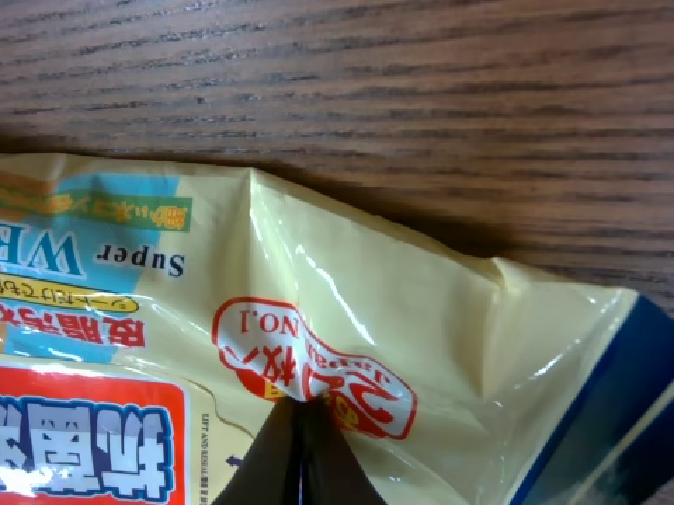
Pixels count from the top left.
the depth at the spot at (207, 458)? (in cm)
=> About 9.4 cm
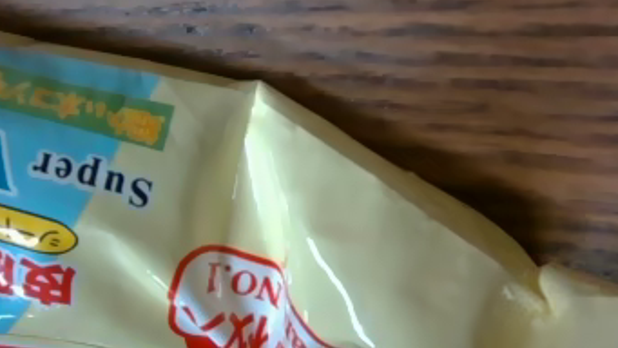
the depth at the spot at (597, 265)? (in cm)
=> About 7.3 cm
